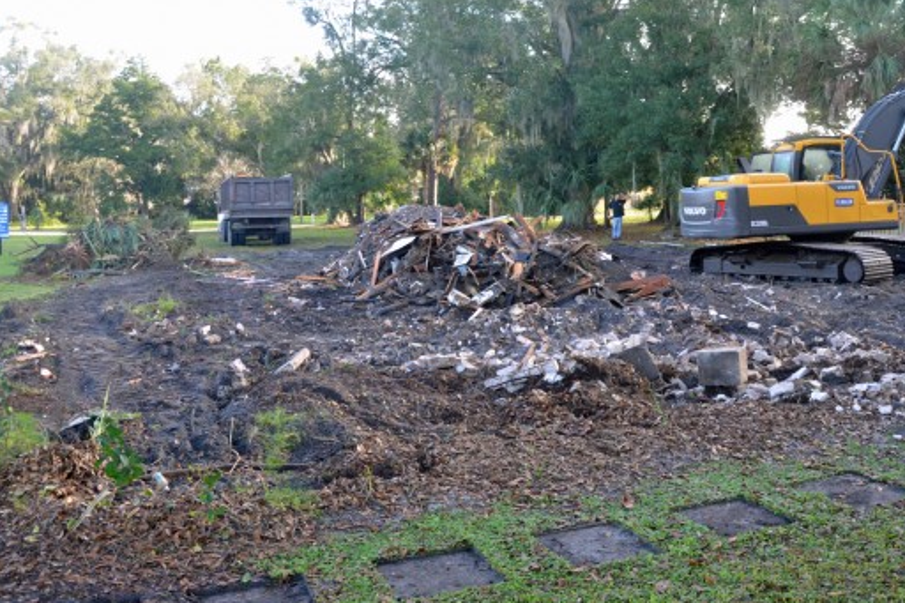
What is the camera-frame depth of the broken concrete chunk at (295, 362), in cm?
939.1
